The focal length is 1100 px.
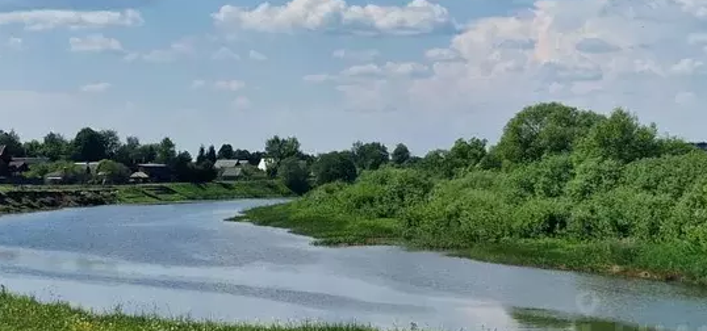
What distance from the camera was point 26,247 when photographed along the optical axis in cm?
6079

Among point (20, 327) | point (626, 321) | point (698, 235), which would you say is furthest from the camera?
point (698, 235)

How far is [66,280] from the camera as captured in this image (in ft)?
140

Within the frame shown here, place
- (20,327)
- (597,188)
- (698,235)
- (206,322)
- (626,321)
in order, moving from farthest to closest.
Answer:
1. (597,188)
2. (698,235)
3. (626,321)
4. (206,322)
5. (20,327)

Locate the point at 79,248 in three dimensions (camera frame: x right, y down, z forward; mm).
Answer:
(-15181, 4654, 59970)

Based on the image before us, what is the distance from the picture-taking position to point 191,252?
57431 millimetres

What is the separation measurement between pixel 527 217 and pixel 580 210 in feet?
10.6

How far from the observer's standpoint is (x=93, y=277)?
44.0 meters

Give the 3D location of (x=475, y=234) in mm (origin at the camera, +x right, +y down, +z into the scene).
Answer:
(6838, 3900, 63431)

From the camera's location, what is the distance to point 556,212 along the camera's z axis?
60657 mm

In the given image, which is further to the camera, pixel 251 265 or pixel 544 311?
pixel 251 265

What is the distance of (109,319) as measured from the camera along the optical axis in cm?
2573

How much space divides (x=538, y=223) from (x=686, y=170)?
940 centimetres

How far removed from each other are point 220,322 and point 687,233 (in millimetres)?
28948

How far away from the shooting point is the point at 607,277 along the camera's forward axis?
1859 inches

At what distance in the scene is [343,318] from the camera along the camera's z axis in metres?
32.7

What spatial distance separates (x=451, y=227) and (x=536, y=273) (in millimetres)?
19438

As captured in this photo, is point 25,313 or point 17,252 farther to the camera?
point 17,252

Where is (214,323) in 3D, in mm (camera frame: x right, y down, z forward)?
(-3394, 3876, 26798)

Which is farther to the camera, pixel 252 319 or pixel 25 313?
pixel 252 319

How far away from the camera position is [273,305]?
35977 mm

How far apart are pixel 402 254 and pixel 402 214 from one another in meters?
18.1

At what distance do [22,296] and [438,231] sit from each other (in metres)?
38.0
